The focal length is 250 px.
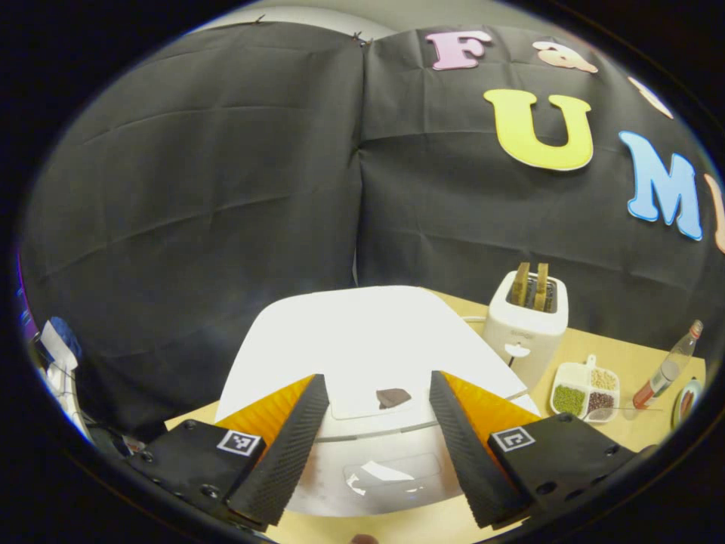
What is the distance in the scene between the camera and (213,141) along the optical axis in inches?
17.04

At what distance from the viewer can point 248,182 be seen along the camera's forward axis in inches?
21.09

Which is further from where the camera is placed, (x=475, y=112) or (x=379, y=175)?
(x=379, y=175)

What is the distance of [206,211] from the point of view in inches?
19.25

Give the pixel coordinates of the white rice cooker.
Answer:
[357,332]

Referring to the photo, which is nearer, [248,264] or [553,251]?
[553,251]

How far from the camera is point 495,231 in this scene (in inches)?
21.67

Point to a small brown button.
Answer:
(393, 397)

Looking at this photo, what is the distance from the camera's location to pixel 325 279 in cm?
75.6

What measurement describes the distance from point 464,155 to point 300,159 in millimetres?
452

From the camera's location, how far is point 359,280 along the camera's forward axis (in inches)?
36.83

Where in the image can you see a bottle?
(667, 366)

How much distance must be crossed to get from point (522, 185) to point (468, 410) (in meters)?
0.60

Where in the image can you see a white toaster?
(527, 325)

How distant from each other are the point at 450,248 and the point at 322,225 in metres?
0.38

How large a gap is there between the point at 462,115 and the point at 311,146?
445mm

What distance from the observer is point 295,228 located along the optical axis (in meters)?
0.65

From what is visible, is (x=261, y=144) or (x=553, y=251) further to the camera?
(x=261, y=144)

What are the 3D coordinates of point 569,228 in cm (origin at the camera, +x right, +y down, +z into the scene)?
(49.7, -12.3, 41.3)

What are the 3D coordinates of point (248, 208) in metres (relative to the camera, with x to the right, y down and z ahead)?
(-0.298, -0.188, 0.556)

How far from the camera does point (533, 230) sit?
1.576ft
